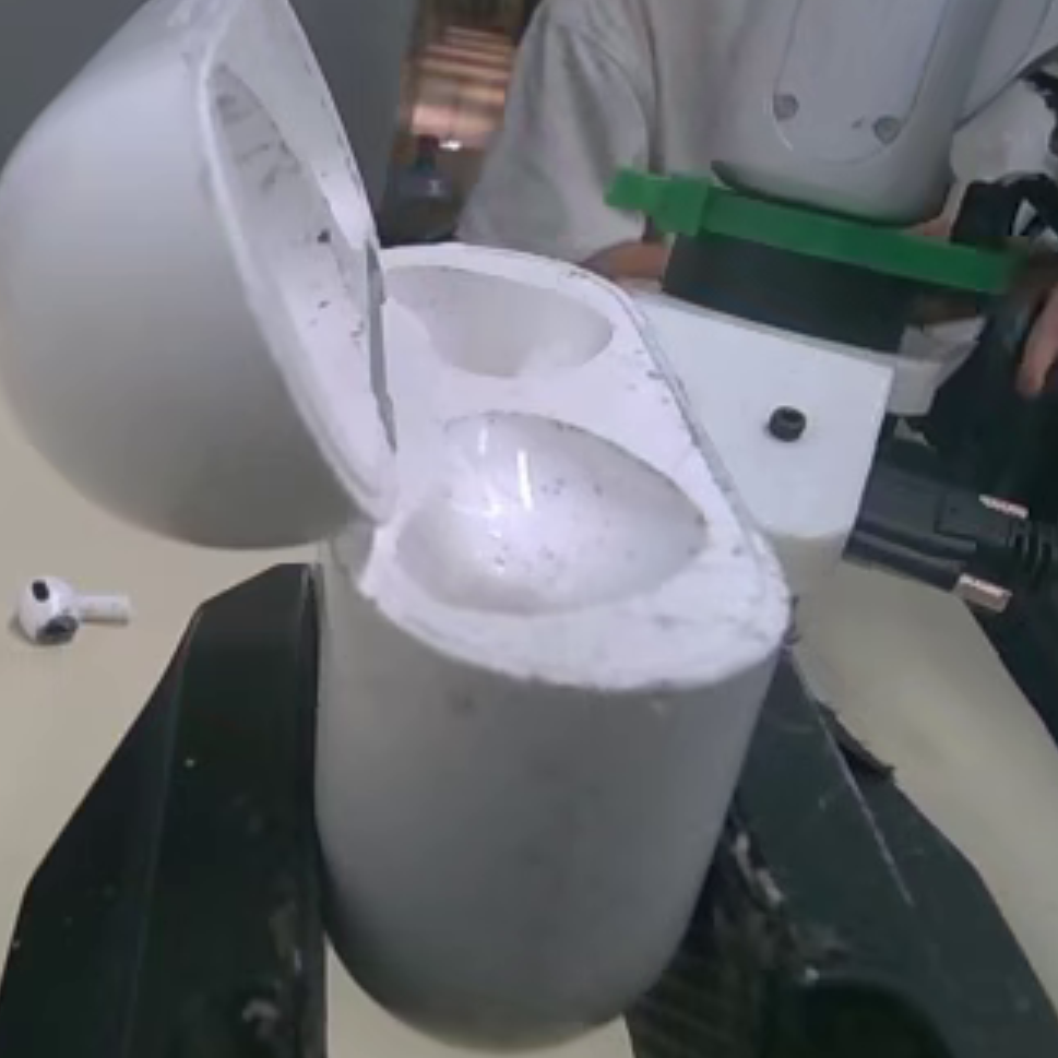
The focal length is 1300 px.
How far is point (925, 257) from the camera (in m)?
0.23
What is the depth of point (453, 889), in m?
0.06
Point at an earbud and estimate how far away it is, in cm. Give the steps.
Location: (54, 610)
Opposite edges: (18, 610), (129, 610)
Span in the image = 129 - 18 = 111 px
True span ≈ 2.8 cm
Distance = focal length · true span / span in the image = 1300 · 2.8 / 111 = 32.8 cm
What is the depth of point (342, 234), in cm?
7.6
